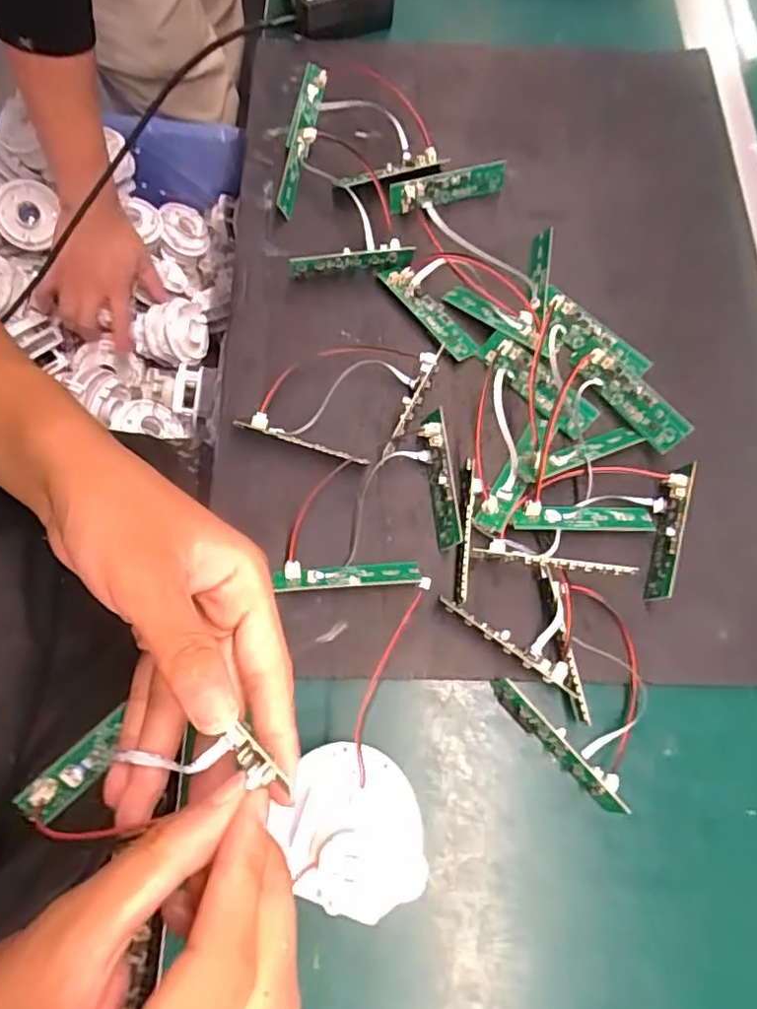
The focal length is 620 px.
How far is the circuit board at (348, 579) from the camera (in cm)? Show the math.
Opposite edges: (272, 579), (420, 570)
True size ≈ 8.2 cm
Apparent size = sqrt((420 - 272)^2 + (579 - 570)^2) = 148 px
Distance = focal length * true size / apparent size = 620 * 8.2 / 148 = 34.4 cm
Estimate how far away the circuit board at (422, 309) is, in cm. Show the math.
Opposite edges: (392, 271), (469, 359)
True size ≈ 7.5 cm
Apparent size = sqrt((469 - 392)^2 + (359 - 271)^2) = 117 px
Distance = focal length * true size / apparent size = 620 * 7.5 / 117 = 39.7 cm
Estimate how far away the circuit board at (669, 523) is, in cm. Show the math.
Opposite edges: (679, 469), (654, 601)
True size ≈ 7.5 cm
Apparent size = sqrt((679 - 654)^2 + (601 - 469)^2) = 134 px
Distance = focal length * true size / apparent size = 620 * 7.5 / 134 = 34.7 cm
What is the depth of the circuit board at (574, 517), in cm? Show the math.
Opposite edges: (512, 516), (652, 516)
True size ≈ 8.0 cm
Apparent size = 652 - 512 = 140 px
Distance = focal length * true size / apparent size = 620 * 8.0 / 140 = 35.4 cm
